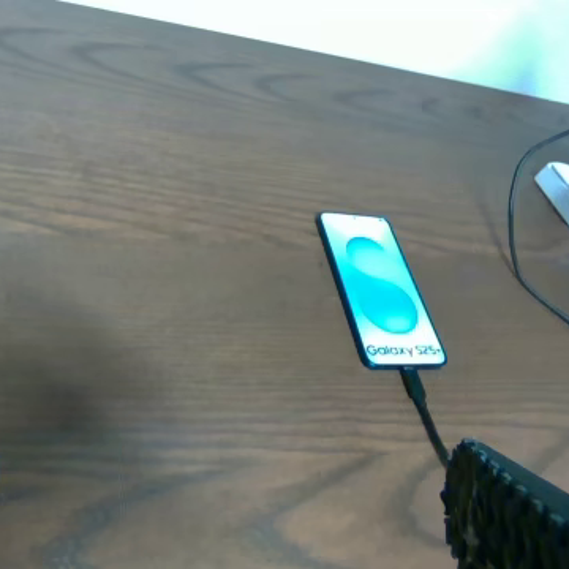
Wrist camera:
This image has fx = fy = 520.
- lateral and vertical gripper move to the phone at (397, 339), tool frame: right: 13.6 centimetres; down: 14.1 centimetres
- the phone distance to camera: 40.0 centimetres
